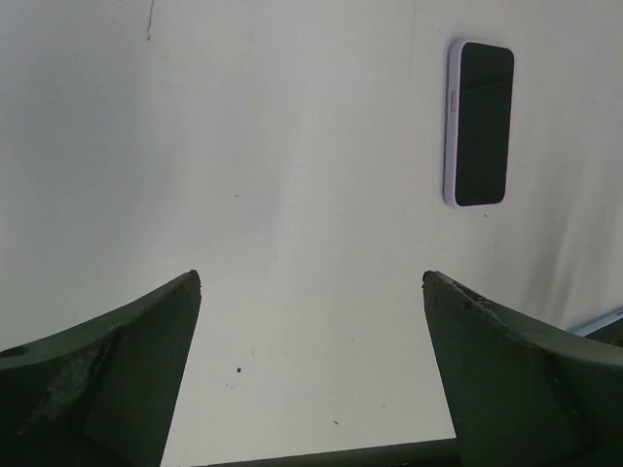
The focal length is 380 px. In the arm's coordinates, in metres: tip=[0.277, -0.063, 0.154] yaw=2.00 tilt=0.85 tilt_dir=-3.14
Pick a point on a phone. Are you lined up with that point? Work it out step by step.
Phone: pixel (481, 68)
Going straight down, the gripper lands at: (230, 238)
Gap right in the image ≈ 0.230 m
Gap up in the image ≈ 0.141 m
Image right, in the arm's axes = (cos(yaw), sin(yaw)) = (cos(2.00), sin(2.00)) = (-0.416, 0.909)
Image up, in the arm's axes = (-sin(yaw), cos(yaw)) = (-0.909, -0.416)
Move = gap right × image right + gap up × image up = 0.230 × (-0.416, 0.909) + 0.141 × (-0.909, -0.416) = (-0.224, 0.150) m
New position = tip + move = (0.277, -0.063) + (-0.224, 0.150) = (0.053, 0.087) m
Length of the move = √((-0.224)² + 0.150²) = 0.270 m
Lined up (within 0.02 m)? 0.270 ≥ 0.02, so no
